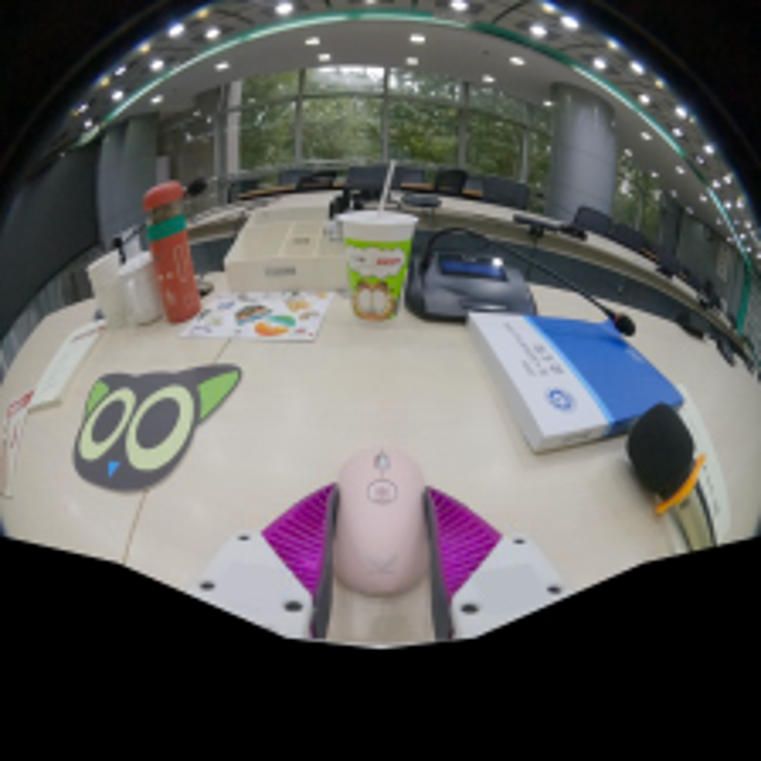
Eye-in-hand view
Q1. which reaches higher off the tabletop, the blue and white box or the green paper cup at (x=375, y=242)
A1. green paper cup

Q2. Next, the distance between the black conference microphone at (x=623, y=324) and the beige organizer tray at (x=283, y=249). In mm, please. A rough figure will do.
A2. 557

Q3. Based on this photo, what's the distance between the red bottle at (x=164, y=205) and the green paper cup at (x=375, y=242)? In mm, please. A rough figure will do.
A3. 307

